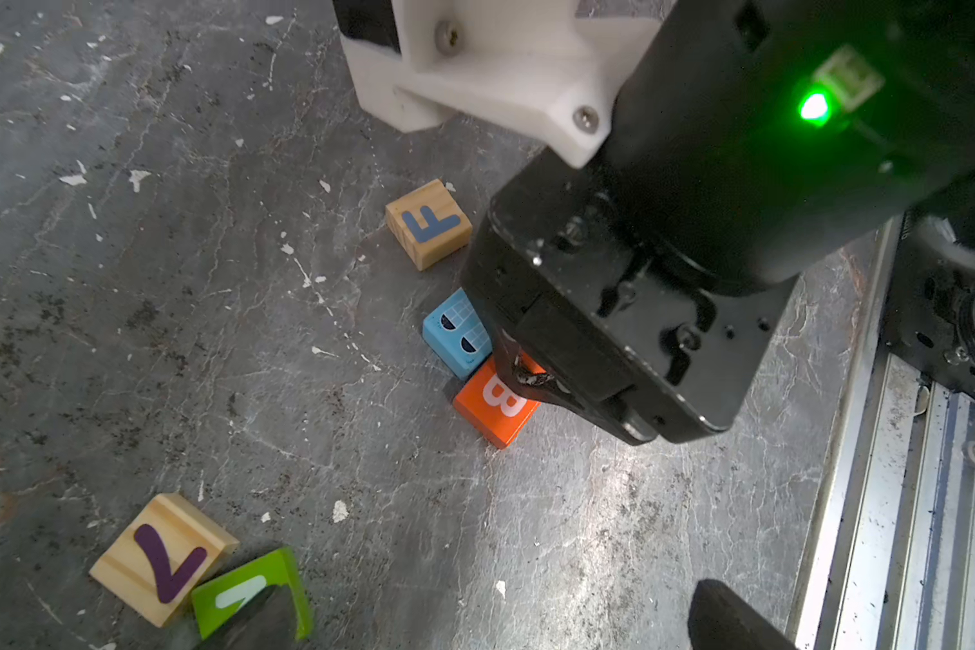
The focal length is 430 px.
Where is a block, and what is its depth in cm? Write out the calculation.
Position in the image: (170, 549)
Opposite edges: (128, 526), (195, 585)
Apparent size = √((195 - 128)² + (585 - 526)²) = 89 px
True size ≈ 3.0 cm
Depth = focal length × true size / apparent size = 430 × 3.0 / 89 = 14.5 cm
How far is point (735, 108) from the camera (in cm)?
6.9
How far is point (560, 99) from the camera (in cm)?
9.2
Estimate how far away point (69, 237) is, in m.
0.18
